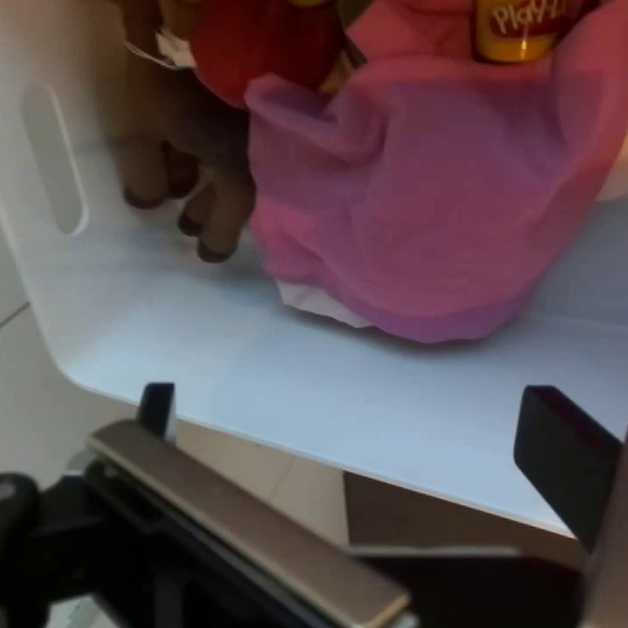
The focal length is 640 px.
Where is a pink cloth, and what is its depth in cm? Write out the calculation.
Position in the image: (428, 175)
Endpoints: (253, 170), (607, 170)
Size in the image = 607 - 253 = 354 px
Physical size ~ 18.9 cm
Depth = focal length * physical size / size in the image = 640 * 18.9 / 354 = 34.2 cm
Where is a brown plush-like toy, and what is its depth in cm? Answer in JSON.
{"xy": [195, 129], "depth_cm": 40.3}
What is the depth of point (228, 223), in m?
0.463
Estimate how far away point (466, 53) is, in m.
0.314
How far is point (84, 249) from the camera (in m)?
0.444
